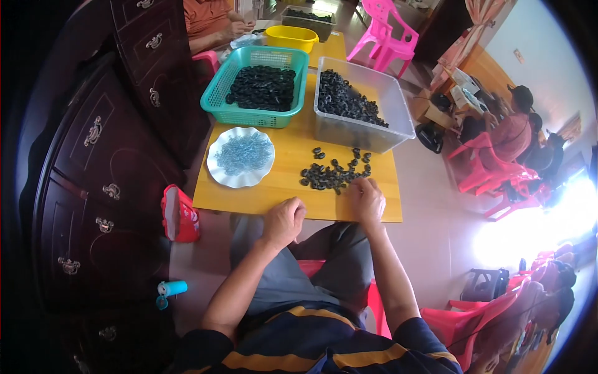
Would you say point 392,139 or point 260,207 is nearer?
point 260,207

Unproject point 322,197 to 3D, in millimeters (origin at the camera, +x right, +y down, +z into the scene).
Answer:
(26, 25, 501)

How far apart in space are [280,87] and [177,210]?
2.563 feet

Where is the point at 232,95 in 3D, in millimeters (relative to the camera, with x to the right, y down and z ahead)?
(-273, -315, 563)

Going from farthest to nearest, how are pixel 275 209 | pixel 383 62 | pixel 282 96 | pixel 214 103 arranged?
pixel 383 62 → pixel 282 96 → pixel 214 103 → pixel 275 209

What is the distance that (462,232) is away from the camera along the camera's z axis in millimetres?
1105

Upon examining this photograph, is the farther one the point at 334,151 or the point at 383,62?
the point at 383,62

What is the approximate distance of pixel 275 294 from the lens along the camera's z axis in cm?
43.5

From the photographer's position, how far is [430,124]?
1.377m

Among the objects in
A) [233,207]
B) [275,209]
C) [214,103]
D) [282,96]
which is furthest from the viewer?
[282,96]

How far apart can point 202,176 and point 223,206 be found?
10.8 cm

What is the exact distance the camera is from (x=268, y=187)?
0.469m

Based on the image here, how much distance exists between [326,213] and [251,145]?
0.894 feet

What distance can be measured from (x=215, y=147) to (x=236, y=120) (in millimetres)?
100

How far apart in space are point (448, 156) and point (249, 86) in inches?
64.22

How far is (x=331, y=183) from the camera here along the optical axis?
52.5 centimetres

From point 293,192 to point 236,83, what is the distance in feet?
1.511

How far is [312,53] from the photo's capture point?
2.454 ft

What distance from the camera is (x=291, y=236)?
0.397m

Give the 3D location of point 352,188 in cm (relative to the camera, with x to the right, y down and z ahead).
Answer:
(10.6, 0.1, 50.3)

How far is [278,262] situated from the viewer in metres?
0.505

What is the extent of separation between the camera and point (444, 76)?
1.388 metres
